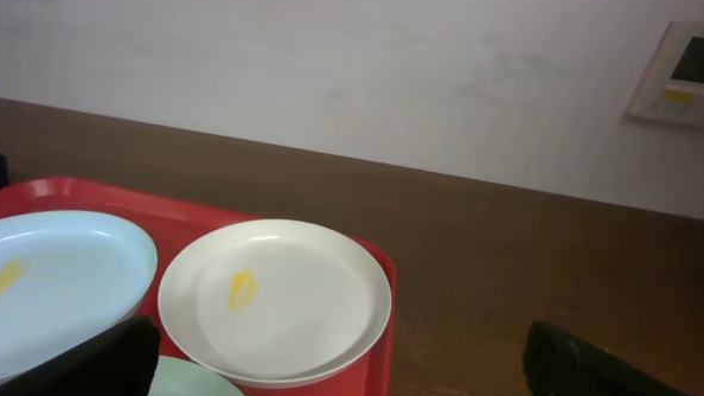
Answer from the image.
From where the picture was taken, the point at (x=32, y=291) is about 29.6 cm away.
The Euclidean distance from the point at (x=236, y=123) to the point at (x=581, y=237) measures 53.3 cm.
The point at (x=638, y=53) has a depth from the camera of 51.4 cm.
Measured from the camera, the farther of the point at (x=581, y=237) and the point at (x=517, y=263) is the point at (x=581, y=237).
